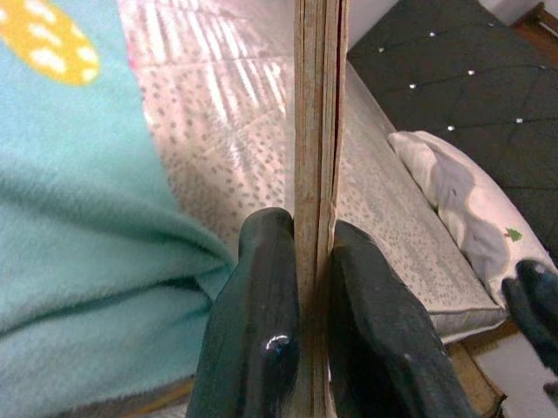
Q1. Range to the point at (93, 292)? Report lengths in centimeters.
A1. Roughly 15.1 centimeters.

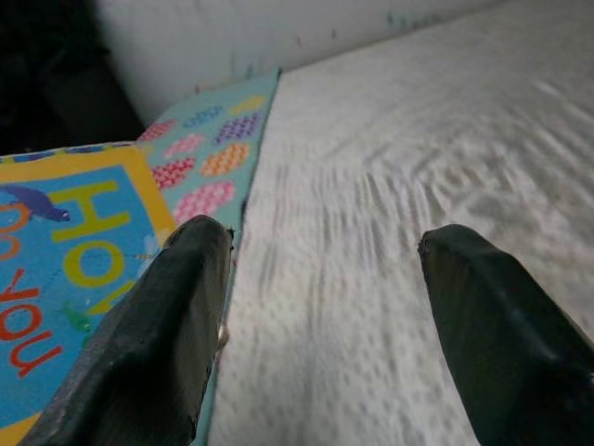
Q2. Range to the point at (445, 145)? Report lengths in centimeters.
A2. Roughly 60.7 centimeters.

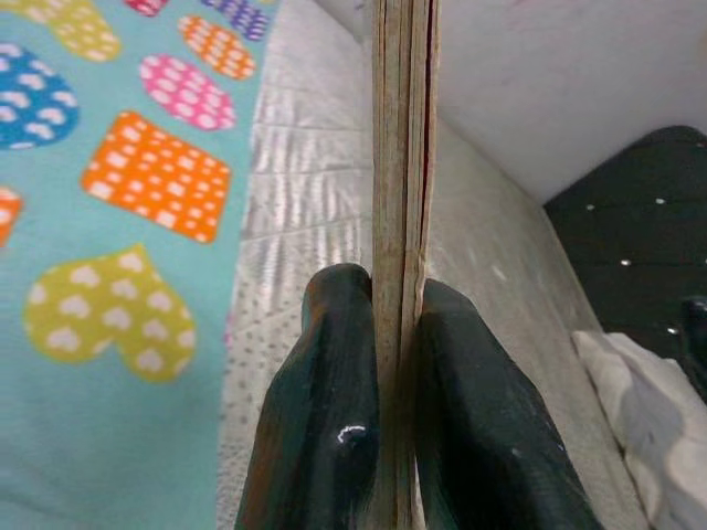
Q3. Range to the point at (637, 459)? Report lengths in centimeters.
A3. Roughly 94.5 centimeters.

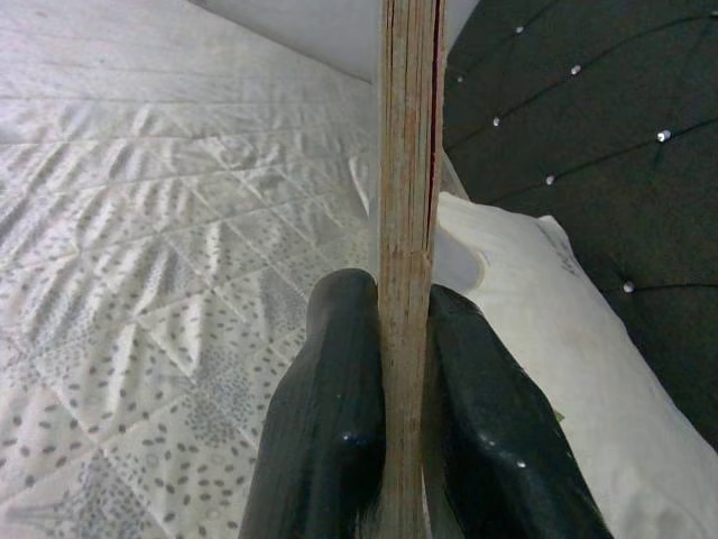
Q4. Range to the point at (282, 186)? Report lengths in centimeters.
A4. Roughly 76.3 centimeters.

